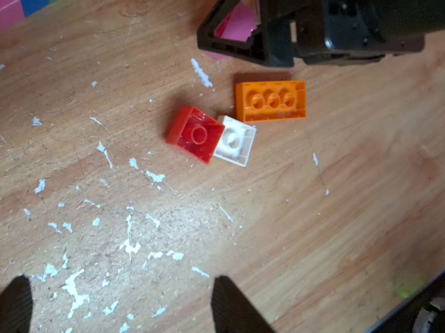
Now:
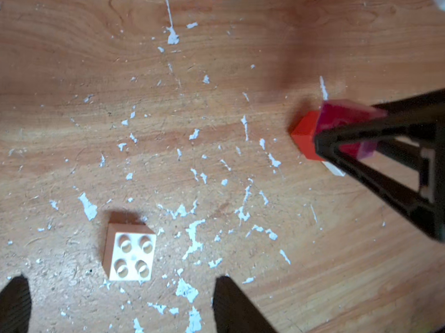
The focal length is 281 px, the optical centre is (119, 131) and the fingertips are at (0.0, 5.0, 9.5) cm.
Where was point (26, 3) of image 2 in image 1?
out of view
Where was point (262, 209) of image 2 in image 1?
[155, 233]
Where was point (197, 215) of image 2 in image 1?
[72, 268]
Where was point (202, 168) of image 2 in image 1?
[63, 218]
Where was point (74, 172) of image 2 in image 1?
out of view
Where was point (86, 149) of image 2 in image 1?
out of view
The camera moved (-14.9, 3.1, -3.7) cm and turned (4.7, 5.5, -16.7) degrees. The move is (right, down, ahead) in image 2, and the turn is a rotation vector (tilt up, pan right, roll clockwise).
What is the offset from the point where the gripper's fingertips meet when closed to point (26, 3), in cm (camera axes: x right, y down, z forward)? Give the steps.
Match in image 1: out of view, so can't triangulate
Depth ≈ 18.8 cm
Right of the camera ≈ -6.3 cm
Down from the camera ≈ -8.0 cm
From the fingertips = (right, down, depth) − fingertips = (-6.3, -8.0, 18.8) − (0.0, 5.0, 9.5) = (-6.3, -13.0, 9.3) cm
Is that point where the fingertips would close? no
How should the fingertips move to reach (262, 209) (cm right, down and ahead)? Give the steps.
Match in image 1: (155, 233)
Lens distortion: small
Without the rotation = (155, 233) rotated by (-4.7, -5.5, 16.7) degrees = (94, 262)
Disparity in x = 94 − 262 = -168 px
Pixels from centre = 94 − 119 = -25 px
Depth = (focal length × move right − pixels from centre × move ahead) / disparity = (281 × (-14.9) − (-25) × (-3.7)) / (-168) = (-4186.9 − 92.5) / (-168) = -4279.4 / (-168) = 25.5 cm
Right of the camera ≈ 13.0 cm
Down from the camera ≈ 6.6 cm
From the fingertips = (right, down, depth) − fingertips = (13.0, 6.6, 25.5) − (0.0, 5.0, 9.5) = (13.0, 1.6, 16.0) cm
Is that point where the fingertips would close? no
